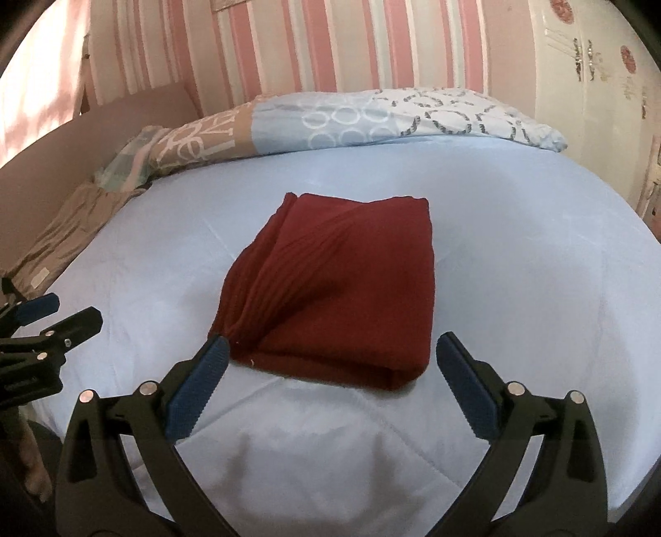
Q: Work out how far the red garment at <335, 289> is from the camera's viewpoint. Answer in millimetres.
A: Approximately 234mm.
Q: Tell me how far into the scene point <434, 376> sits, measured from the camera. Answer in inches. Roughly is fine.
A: Approximately 8in.
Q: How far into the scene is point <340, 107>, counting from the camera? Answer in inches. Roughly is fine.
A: Approximately 29in.
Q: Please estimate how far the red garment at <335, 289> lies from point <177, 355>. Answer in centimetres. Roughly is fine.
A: Approximately 20cm.
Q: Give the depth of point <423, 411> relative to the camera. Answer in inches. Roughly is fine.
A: Approximately 7in.
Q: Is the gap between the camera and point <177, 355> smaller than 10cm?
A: No.
